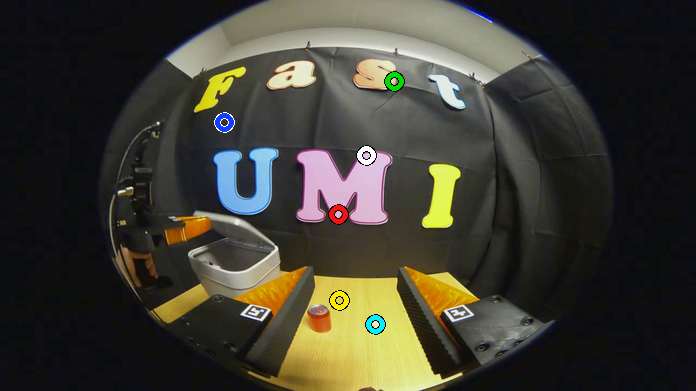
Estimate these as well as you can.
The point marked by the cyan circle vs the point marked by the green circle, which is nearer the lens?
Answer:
the point marked by the cyan circle
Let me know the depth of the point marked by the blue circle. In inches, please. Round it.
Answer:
24 inches
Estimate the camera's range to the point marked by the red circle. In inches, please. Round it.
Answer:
30 inches
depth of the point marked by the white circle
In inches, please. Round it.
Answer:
29 inches
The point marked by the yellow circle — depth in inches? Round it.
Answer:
25 inches
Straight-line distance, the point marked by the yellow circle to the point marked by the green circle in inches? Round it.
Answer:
51 inches
